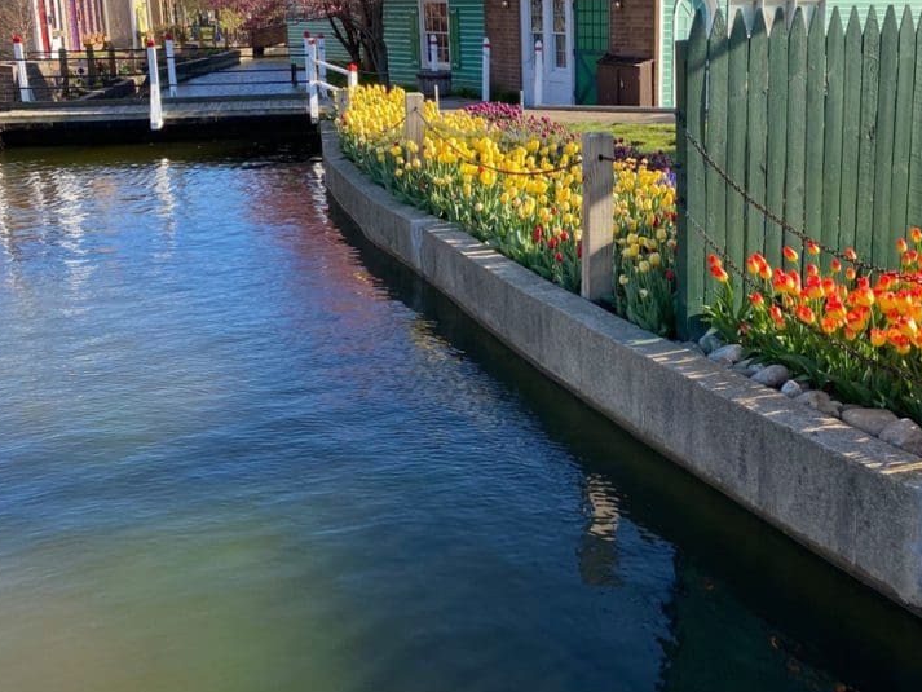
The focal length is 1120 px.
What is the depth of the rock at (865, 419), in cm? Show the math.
Endpoints: (844, 408), (888, 425)
True span ≈ 19.5 cm
Span in pixels = √((888 - 844)² + (425 - 408)²) = 47 px
Distance from the camera = focal length · true span / span in pixels = 1120 · 19.5 / 47 = 464.7 cm
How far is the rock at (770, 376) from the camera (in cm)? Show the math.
Endpoints: (754, 371), (788, 379)
True span ≈ 16.1 cm
Span in pixels = √((788 - 754)² + (379 - 371)²) = 35 px
Distance from the camera = focal length · true span / span in pixels = 1120 · 16.1 / 35 = 515.2 cm
